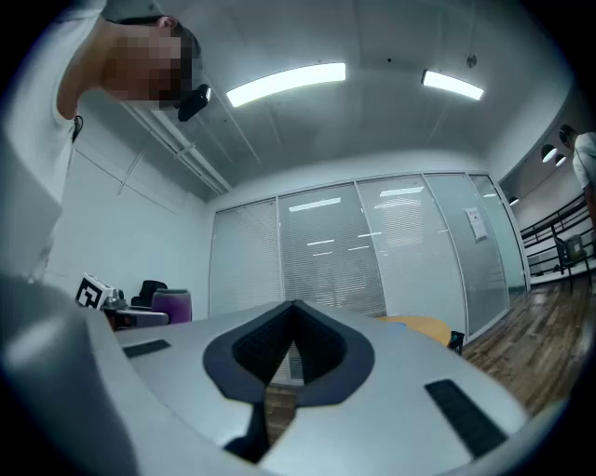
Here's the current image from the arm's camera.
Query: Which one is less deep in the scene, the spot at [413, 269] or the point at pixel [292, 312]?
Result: the point at pixel [292, 312]
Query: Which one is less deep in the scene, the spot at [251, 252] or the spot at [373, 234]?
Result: the spot at [373, 234]
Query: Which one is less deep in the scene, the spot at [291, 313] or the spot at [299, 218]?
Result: the spot at [291, 313]
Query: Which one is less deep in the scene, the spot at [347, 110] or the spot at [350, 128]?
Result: the spot at [347, 110]
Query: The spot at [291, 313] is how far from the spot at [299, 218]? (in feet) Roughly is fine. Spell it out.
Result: six feet
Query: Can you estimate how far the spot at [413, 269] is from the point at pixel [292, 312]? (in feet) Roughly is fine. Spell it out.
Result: six feet
